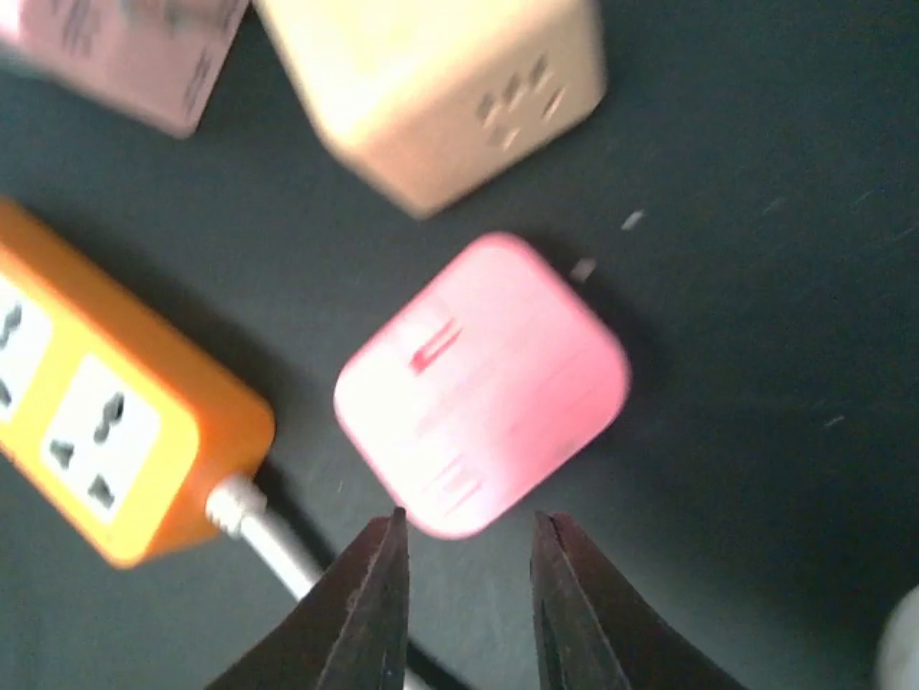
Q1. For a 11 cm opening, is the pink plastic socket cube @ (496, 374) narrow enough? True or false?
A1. true

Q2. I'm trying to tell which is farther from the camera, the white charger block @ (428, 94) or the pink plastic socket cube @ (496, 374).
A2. the pink plastic socket cube

